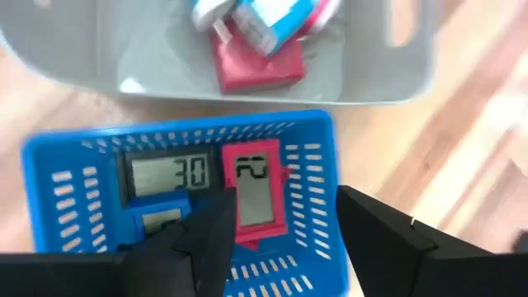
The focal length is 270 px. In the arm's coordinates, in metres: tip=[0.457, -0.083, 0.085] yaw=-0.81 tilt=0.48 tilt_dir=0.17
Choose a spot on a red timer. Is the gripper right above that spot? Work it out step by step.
Red timer: at (256, 194)
Spot straight below the gripper: (256, 185)
Error right in the picture ≈ 0.001 m
Error up in the picture ≈ -0.005 m
Picture right, in the arm's axes = (cos(yaw), sin(yaw)) = (cos(-0.81), sin(-0.81)) = (0.689, -0.724)
Picture up, in the arm's axes = (-sin(yaw), cos(yaw)) = (0.724, 0.689)
Move = error right × picture right + error up × picture up = 0.001 × (0.689, -0.724) + (-0.005) × (0.724, 0.689) = (-0.003, -0.004) m
Goal = tip + move = (0.457, -0.083) + (-0.003, -0.004) = (0.454, -0.087) m
Distance to move = √((-0.003)² + (-0.004)²) = 0.005 m
Lined up (within 0.02 m)? 0.005 < 0.02, so yes
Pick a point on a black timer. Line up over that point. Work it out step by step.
Black timer: at (169, 172)
Spot straight below the gripper: (256, 185)
Error right in the picture ≈ -0.052 m
Error up in the picture ≈ 0.008 m
Picture right, in the arm's axes = (cos(yaw), sin(yaw)) = (cos(-0.81), sin(-0.81)) = (0.689, -0.724)
Picture up, in the arm's axes = (-sin(yaw), cos(yaw)) = (0.724, 0.689)
Move = error right × picture right + error up × picture up = -0.052 × (0.689, -0.724) + 0.008 × (0.724, 0.689) = (-0.030, 0.043) m
Goal = tip + move = (0.457, -0.083) + (-0.030, 0.043) = (0.427, -0.040) m
Distance to move = √((-0.030)² + 0.043²) = 0.052 m
Already lined up (within 0.02 m)? 0.052 ≥ 0.02, so no
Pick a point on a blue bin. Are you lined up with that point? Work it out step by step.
Blue bin: at (57, 157)
Spot straight below the gripper: (256, 185)
Error right in the picture ≈ -0.101 m
Error up in the picture ≈ 0.017 m
Picture right, in the arm's axes = (cos(yaw), sin(yaw)) = (cos(-0.81), sin(-0.81)) = (0.689, -0.724)
Picture up, in the arm's axes = (-sin(yaw), cos(yaw)) = (0.724, 0.689)
Move = error right × picture right + error up × picture up = -0.101 × (0.689, -0.724) + 0.017 × (0.724, 0.689) = (-0.057, 0.085) m
Goal = tip + move = (0.457, -0.083) + (-0.057, 0.085) = (0.400, 0.002) m
Distance to move = √((-0.057)² + 0.085²) = 0.102 m
Lined up (within 0.02 m)? 0.102 ≥ 0.02, so no
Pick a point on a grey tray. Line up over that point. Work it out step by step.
Grey tray: at (405, 74)
Spot straight below the gripper: (256, 185)
Error right in the picture ≈ 0.078 m
Error up in the picture ≈ 0.064 m
Picture right, in the arm's axes = (cos(yaw), sin(yaw)) = (cos(-0.81), sin(-0.81)) = (0.689, -0.724)
Picture up, in the arm's axes = (-sin(yaw), cos(yaw)) = (0.724, 0.689)
Move = error right × picture right + error up × picture up = 0.078 × (0.689, -0.724) + 0.064 × (0.724, 0.689) = (0.100, -0.012) m
Goal = tip + move = (0.457, -0.083) + (0.100, -0.012) = (0.557, -0.095) m
Distance to move = √(0.100² + (-0.012)²) = 0.101 m
Already lined up (within 0.02 m)? 0.101 ≥ 0.02, so no
